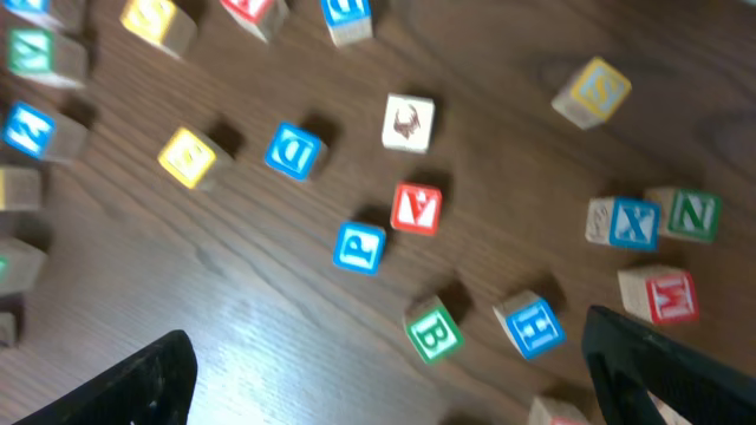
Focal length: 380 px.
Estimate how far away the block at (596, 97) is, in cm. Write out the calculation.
Physical size: about 3.5 cm
Edge pixels: (571, 77), (613, 111)
Size in the image = sqrt((613 - 571)^2 + (111 - 77)^2) = 54 px
Depth = focal length * physical size / size in the image = 380 * 3.5 / 54 = 24.6 cm
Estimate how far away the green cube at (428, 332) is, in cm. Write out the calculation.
Physical size: about 3.1 cm
Edge pixels: (412, 343), (452, 318)
Size in the image = sqrt((452 - 412)^2 + (343 - 318)^2) = 47 px
Depth = focal length * physical size / size in the image = 380 * 3.1 / 47 = 25.1 cm
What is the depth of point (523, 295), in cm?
27.0
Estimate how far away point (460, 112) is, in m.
0.279
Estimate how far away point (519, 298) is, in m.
0.269
